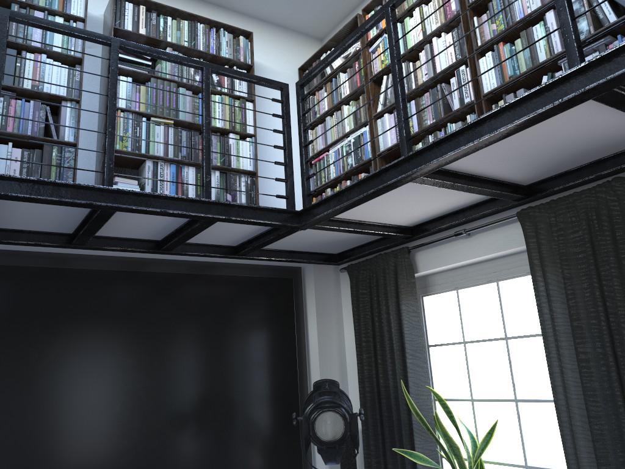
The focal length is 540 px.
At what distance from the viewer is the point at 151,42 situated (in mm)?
3714

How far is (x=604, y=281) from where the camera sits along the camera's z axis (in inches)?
97.5

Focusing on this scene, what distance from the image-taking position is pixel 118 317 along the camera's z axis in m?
3.45

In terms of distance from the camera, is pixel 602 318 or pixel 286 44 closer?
pixel 602 318

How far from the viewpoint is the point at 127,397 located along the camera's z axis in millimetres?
3357

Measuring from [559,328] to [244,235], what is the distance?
76.2 inches

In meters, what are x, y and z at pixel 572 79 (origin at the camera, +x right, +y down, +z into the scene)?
(0.86, -0.44, 1.80)

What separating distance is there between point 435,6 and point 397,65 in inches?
40.8

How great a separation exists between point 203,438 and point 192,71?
248 centimetres

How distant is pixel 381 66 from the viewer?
3746 mm

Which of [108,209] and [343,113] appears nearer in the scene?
[108,209]

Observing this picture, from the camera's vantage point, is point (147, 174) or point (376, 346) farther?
point (376, 346)

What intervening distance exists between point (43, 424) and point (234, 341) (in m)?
1.27

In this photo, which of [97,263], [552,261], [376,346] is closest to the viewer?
[552,261]

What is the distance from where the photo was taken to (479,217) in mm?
3165

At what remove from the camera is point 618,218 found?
96.6 inches

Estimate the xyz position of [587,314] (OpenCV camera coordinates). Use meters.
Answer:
(1.28, 0.48, 2.53)

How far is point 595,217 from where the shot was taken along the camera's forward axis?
2529 millimetres

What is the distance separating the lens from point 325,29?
15.8 feet

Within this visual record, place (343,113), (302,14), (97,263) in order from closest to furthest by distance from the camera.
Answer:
(97,263), (343,113), (302,14)

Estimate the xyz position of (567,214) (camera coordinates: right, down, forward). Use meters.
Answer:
(1.25, 0.01, 2.66)

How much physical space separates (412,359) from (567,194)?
1384mm

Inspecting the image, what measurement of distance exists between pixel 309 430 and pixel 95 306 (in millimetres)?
1541
